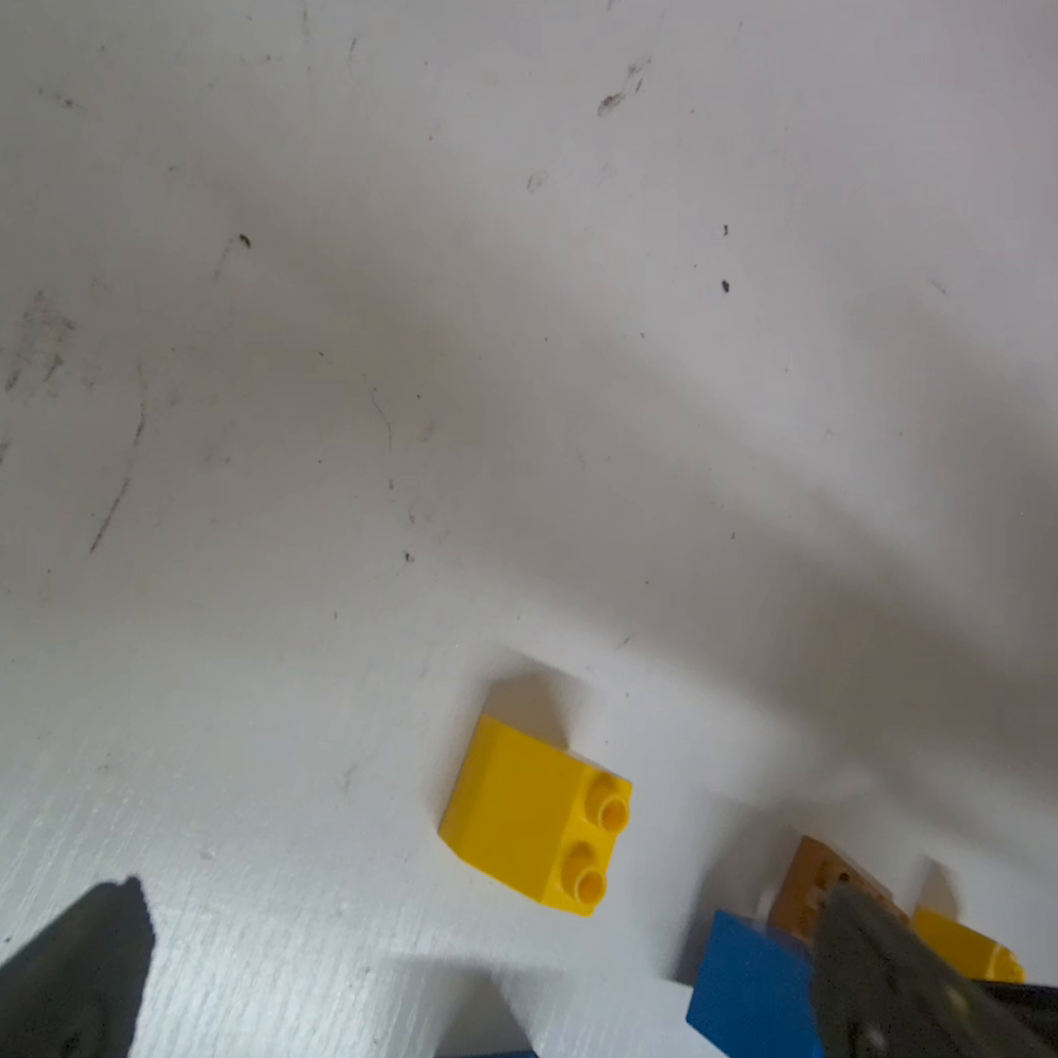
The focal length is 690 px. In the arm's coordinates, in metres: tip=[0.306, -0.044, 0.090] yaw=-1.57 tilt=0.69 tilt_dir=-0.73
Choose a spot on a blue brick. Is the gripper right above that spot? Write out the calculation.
Blue brick: at (750, 1010)
Spot straight below the gripper: (323, 768)
Error right in the image ≈ 0.119 m
Error up in the image ≈ -0.076 m
Image right, in the arm's axes = (cos(yaw), sin(yaw)) = (cos(-1.57), sin(-1.57)) = (0.001, -1.000)
Image up, in the arm's axes = (-sin(yaw), cos(yaw)) = (1.000, 0.001)
Move = error right × image right + error up × image up = 0.119 × (0.001, -1.000) + (-0.076) × (1.000, 0.001) = (-0.076, -0.119) m
Goal = tip + move = (0.306, -0.044) + (-0.076, -0.119) = (0.230, -0.163) m
Distance to move = √((-0.076)² + (-0.119)²) = 0.141 m
Lined up (within 0.02 m)? 0.141 ≥ 0.02, so no
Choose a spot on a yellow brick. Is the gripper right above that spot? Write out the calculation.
Yellow brick: at (539, 814)
Spot straight below the gripper: (323, 768)
Error right in the image ≈ 0.044 m
Error up in the image ≈ -0.010 m
Image right, in the arm's axes = (cos(yaw), sin(yaw)) = (cos(-1.57), sin(-1.57)) = (0.001, -1.000)
Image up, in the arm's axes = (-sin(yaw), cos(yaw)) = (1.000, 0.001)
Move = error right × image right + error up × image up = 0.044 × (0.001, -1.000) + (-0.010) × (1.000, 0.001) = (-0.010, -0.044) m
Goal = tip + move = (0.306, -0.044) + (-0.010, -0.044) = (0.296, -0.088) m
Distance to move = √((-0.010)² + (-0.044)²) = 0.045 m
Lined up (within 0.02 m)? 0.045 ≥ 0.02, so no
